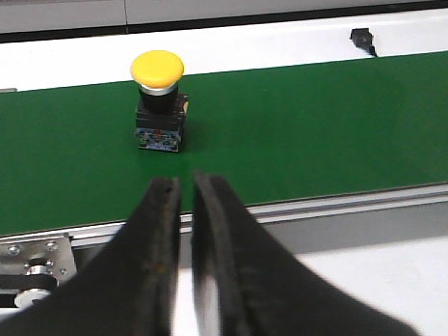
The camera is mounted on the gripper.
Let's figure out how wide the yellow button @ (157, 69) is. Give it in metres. Probably around 0.035 m.
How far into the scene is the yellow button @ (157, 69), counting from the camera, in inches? I'd say 12.5 in.
